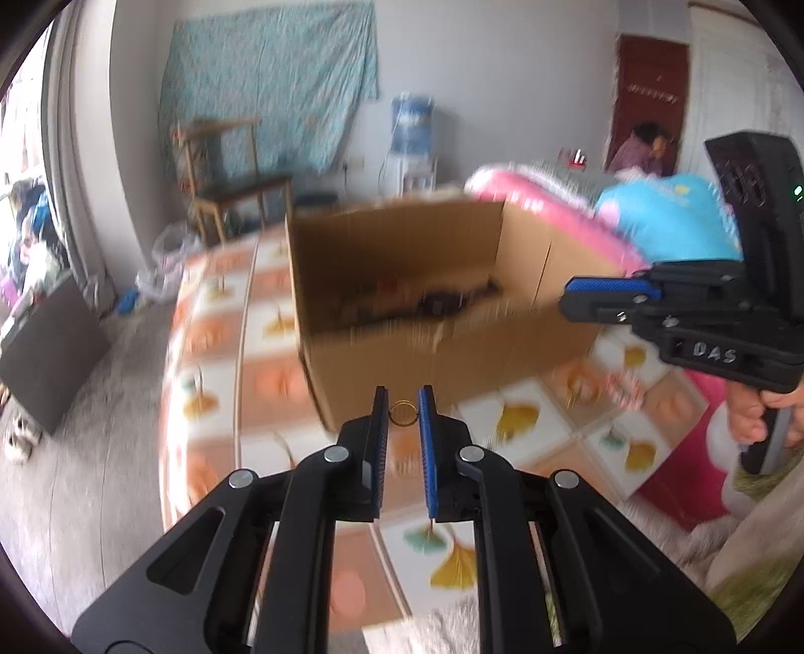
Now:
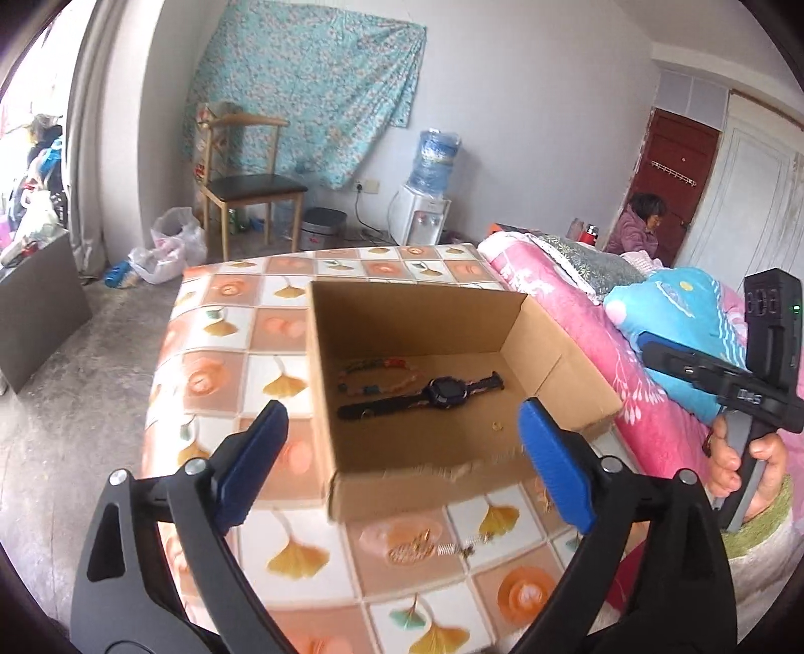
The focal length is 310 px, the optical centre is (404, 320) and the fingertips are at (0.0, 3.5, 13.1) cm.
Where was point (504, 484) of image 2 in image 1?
[517, 378]
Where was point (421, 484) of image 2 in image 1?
[398, 351]
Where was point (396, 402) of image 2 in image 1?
[390, 317]
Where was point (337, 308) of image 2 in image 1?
[318, 240]
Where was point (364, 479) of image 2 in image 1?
[331, 345]
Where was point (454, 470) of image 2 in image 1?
[431, 328]
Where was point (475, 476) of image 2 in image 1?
[463, 344]
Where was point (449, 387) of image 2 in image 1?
[444, 298]
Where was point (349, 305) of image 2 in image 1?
[329, 235]
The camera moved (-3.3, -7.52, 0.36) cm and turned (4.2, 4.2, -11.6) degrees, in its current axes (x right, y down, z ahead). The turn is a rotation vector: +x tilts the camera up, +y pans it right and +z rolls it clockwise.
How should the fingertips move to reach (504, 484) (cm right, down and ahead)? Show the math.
In image 1: (517, 378)
Lens distortion: too large to triangulate
Depth by eye: about 26.8 cm
Right of the camera: about 10.1 cm
Down from the camera: about 16.5 cm
Offset = (right, down, depth) - fingertips = (10.1, 16.5, 26.8) - (0.0, 3.5, 13.1) = (10.1, 13.0, 13.7) cm
Is that point where the fingertips would close? no
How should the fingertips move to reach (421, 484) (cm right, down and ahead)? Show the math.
In image 1: (398, 351)
Lens distortion: too large to triangulate
Depth by eye: about 18.4 cm
Right of the camera: about 1.1 cm
Down from the camera: about 10.8 cm
Offset = (right, down, depth) - fingertips = (1.1, 10.8, 18.4) - (0.0, 3.5, 13.1) = (1.1, 7.3, 5.3) cm
Is that point where the fingertips would close? no
